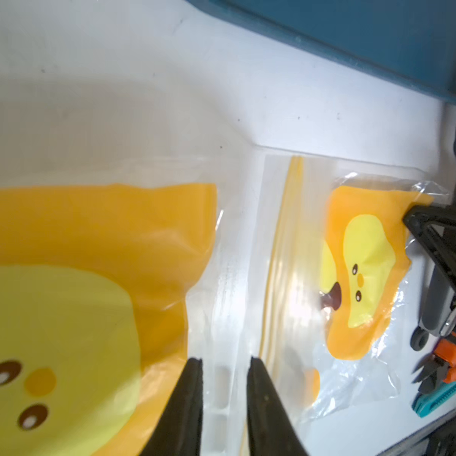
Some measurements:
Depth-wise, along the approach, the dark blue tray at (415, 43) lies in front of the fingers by one hundred fifteen millimetres.
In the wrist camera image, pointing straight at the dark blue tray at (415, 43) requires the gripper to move up.
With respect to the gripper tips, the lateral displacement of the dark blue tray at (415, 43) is one hundred eleven millimetres right.
